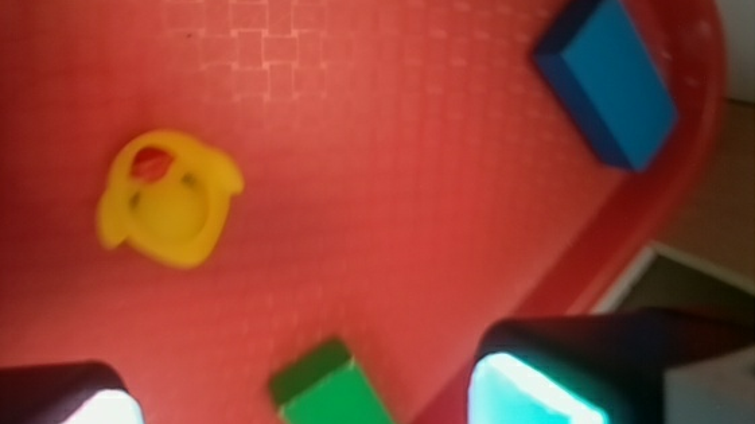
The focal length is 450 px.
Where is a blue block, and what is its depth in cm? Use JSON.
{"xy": [606, 80], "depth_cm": 13.9}
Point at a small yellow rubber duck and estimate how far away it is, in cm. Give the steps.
Pixel: (168, 201)
Opposite edges: (108, 177), (226, 218)
Size in pixels = sqrt((226 - 108)^2 + (218 - 177)^2) = 125 px
Real size: about 2.8 cm
Depth = focal length * real size / size in pixels = 450 * 2.8 / 125 = 10.1 cm
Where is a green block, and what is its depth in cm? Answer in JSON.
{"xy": [346, 421], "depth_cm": 14.7}
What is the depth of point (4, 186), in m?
0.107
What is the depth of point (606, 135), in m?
0.149
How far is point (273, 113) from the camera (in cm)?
12.3
